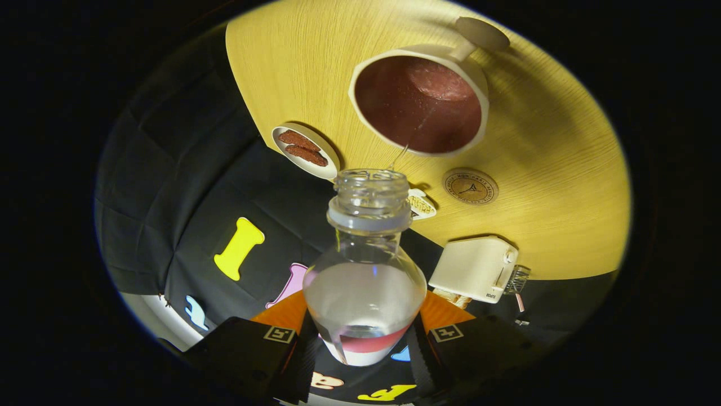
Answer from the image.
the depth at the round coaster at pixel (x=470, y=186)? Somewhere near 26.2 cm.
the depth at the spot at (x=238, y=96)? Somewhere near 53.4 cm.
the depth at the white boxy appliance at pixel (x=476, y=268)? Somewhere near 32.0 cm.
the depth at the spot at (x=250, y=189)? Somewhere near 70.5 cm.
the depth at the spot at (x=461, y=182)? Somewhere near 26.5 cm.
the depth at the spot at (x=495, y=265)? Somewhere near 28.6 cm.
